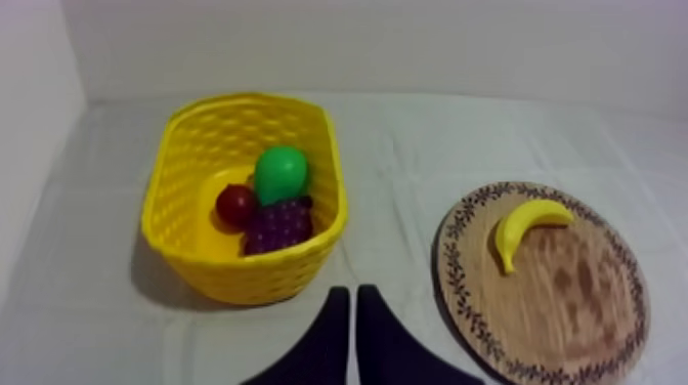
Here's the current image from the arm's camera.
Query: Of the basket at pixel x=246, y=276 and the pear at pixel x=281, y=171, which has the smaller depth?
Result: The basket.
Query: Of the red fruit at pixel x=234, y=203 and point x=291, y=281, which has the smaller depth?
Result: Point x=291, y=281.
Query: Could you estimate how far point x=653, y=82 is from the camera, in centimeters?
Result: 68.8 cm.
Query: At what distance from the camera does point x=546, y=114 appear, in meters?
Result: 0.684 m.
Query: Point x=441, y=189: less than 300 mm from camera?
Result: No.
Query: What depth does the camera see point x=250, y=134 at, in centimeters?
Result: 47.1 cm.
